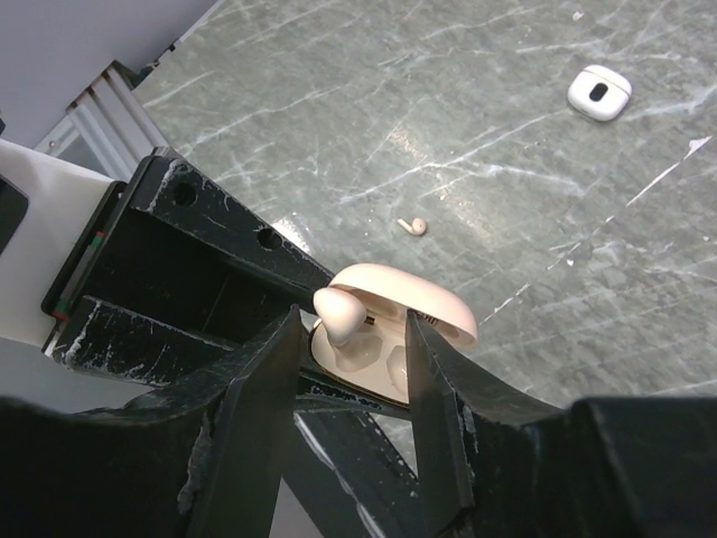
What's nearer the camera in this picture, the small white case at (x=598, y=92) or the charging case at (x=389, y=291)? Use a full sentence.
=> Of the small white case at (x=598, y=92) and the charging case at (x=389, y=291), the shallower in depth is the charging case.
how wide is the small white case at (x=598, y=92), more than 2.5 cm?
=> Yes.
